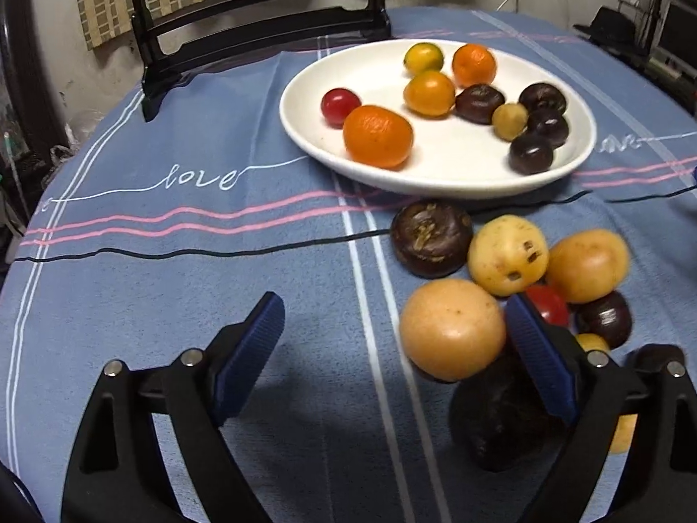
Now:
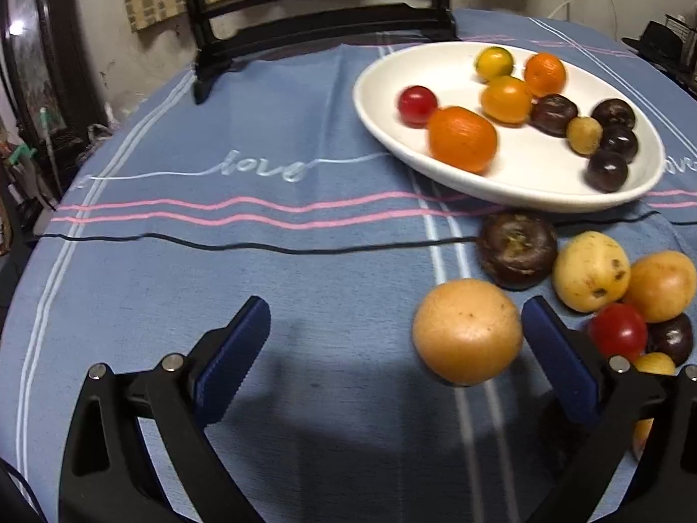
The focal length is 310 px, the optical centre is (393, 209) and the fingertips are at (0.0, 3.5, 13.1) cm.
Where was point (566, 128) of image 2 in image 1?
[491, 116]
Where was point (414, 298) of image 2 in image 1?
[333, 291]
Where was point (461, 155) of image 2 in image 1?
[374, 152]
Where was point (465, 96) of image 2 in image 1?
[393, 93]
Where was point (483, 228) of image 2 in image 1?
[395, 220]
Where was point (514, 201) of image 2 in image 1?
[429, 192]
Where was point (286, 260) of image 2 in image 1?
[218, 263]
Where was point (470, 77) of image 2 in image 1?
[401, 74]
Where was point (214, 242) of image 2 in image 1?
[159, 252]
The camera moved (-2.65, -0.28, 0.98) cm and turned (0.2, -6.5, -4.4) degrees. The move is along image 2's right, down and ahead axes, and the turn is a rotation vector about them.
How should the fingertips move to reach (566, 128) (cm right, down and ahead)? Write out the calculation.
Same point in image 1: (491, 116)
Lens distortion: too large to triangulate
Depth ≈ 21.0 cm
Right of the camera ≈ 13.5 cm
Down from the camera ≈ -6.3 cm
From the fingertips = (right, down, depth) − fingertips = (13.5, -6.3, 21.0) − (0.0, 3.5, 13.1) = (13.5, -9.8, 7.9) cm
If I closed now, would that point be between the fingertips? no
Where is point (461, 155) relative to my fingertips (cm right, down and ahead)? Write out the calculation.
Same point in image 1: (374, 152)
Lens distortion: small
With the camera's turn undone = (374, 152) rotated by (-0.2, 6.5, 4.4) degrees = (414, 153)
Shift in x = 414 − 461 = -47 px
Pixels from centre = 414 − 393 = 21 px
Depth = (focal length × move right − pixels from centre × move ahead) / shift = (310 × (-2.65) − 21 × 0.98) / (-47) = (-821.5 − 20.58) / (-47) = -842.08 / (-47) = 17.9 cm
Right of the camera = (x − centre x) × depth / focal length = (461 − 393) × 17.9 / 310 = 3.9 cm
Down from the camera = (y − centre y) × depth / focal length = (155 − 209) × 17.9 / 310 = -3.1 cm
From the fingertips = (right, down, depth) − fingertips = (3.9, -3.1, 17.9) − (0.0, 3.5, 13.1) = (3.9, -6.6, 4.8) cm
If I closed now, would that point be between the fingertips? no
